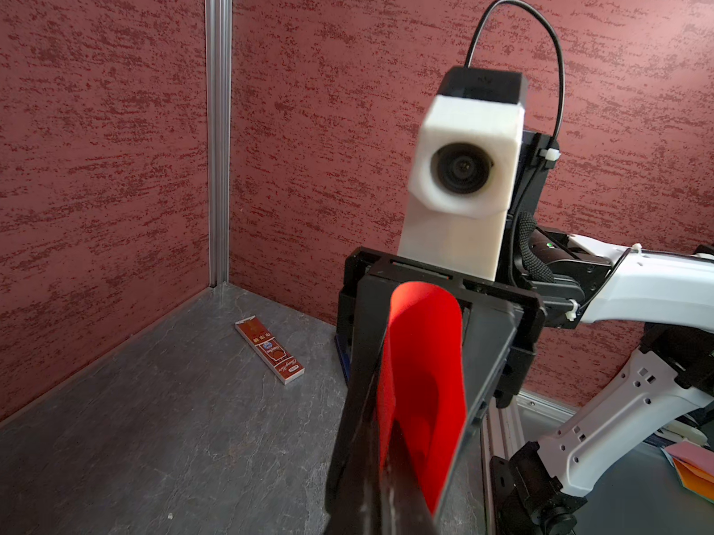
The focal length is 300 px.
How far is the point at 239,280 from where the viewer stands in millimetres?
866

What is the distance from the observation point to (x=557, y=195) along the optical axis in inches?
21.70

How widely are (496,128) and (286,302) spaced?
0.80m

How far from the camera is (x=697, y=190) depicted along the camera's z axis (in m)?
0.48

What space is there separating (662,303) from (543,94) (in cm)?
41.6

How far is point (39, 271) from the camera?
477mm

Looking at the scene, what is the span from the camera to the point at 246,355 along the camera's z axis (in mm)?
656

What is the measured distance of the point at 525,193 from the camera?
0.654ft

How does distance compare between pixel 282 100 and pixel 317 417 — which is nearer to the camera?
pixel 317 417

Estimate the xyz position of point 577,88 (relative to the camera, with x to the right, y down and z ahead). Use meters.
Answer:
(0.378, -0.288, 0.484)

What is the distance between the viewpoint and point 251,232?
79.6 centimetres

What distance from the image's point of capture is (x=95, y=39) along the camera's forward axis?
44.8cm

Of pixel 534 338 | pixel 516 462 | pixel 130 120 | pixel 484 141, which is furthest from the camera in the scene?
pixel 130 120

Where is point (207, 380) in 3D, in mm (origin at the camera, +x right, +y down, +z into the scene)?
(-277, 198, 588)

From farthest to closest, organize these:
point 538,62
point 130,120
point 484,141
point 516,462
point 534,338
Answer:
point 130,120, point 538,62, point 516,462, point 534,338, point 484,141

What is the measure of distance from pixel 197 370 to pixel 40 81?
18.04 inches

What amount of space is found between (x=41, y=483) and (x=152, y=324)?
298mm

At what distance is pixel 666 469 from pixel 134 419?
103.9cm

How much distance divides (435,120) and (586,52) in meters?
0.59

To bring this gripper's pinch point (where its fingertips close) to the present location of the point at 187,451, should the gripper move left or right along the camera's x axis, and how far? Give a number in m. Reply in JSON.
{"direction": "left", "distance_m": 0.263}

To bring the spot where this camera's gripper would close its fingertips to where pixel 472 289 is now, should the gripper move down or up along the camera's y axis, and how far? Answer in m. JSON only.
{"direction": "up", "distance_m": 0.040}

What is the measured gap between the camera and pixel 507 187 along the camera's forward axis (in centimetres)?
9.7

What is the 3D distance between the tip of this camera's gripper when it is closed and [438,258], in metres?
0.08

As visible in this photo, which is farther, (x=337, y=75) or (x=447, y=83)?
(x=337, y=75)

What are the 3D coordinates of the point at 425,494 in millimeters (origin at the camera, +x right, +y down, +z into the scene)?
(19, 59, 82)

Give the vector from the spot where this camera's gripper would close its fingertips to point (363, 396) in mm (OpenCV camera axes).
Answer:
(-5, -7, 11)

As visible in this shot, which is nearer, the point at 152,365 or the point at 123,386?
the point at 123,386
